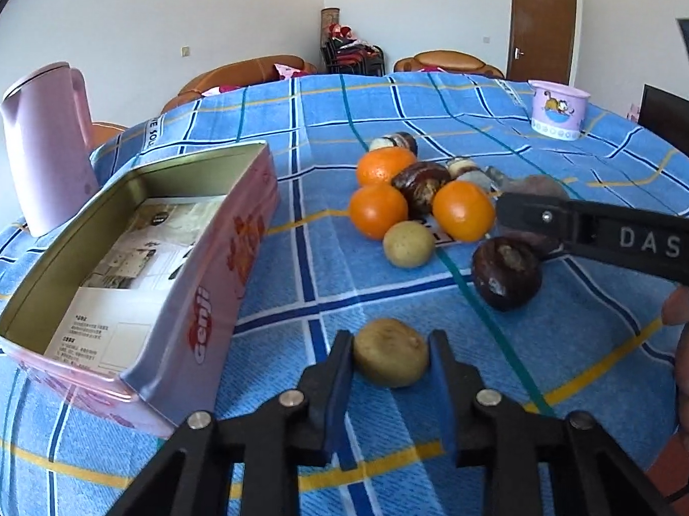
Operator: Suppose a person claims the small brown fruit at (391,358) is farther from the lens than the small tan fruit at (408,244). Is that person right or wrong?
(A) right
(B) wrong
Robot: B
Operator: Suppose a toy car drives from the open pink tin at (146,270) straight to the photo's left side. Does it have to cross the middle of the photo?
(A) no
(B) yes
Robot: A
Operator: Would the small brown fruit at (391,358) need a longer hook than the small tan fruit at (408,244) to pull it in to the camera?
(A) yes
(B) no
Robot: B
